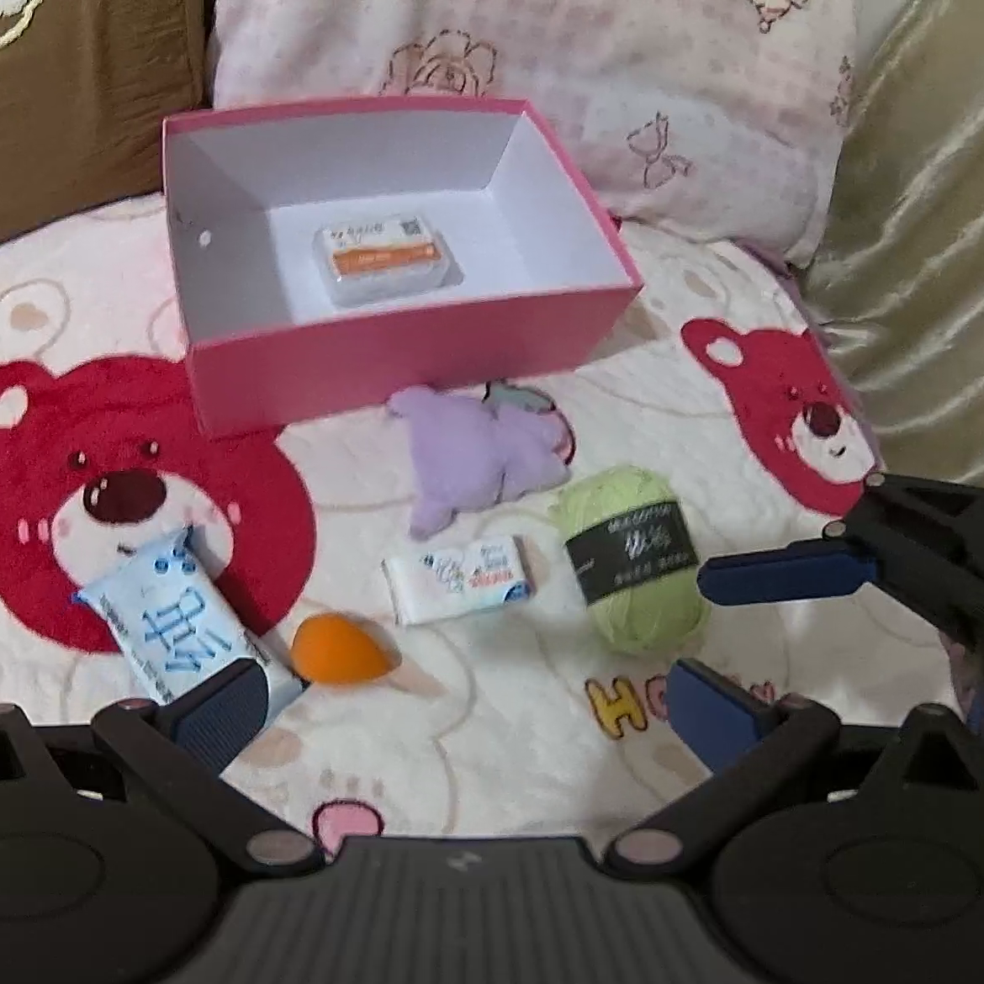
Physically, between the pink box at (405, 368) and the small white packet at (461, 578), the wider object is the pink box.
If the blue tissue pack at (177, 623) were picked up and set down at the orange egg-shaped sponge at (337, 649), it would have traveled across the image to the right.
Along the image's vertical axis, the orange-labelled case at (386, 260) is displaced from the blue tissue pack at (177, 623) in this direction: up.
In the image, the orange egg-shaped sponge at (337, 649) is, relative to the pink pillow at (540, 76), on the left.
